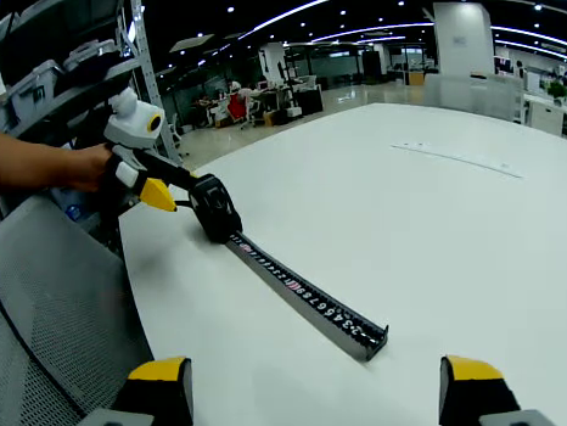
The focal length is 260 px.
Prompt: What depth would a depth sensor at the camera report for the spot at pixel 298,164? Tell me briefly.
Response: It's about 0.55m away.

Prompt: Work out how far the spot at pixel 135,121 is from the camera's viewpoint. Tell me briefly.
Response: It's roughly 0.29m from the lens.

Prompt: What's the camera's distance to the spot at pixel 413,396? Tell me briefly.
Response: Close to 0.13m.

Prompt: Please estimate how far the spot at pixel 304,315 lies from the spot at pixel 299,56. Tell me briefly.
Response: 6.79m

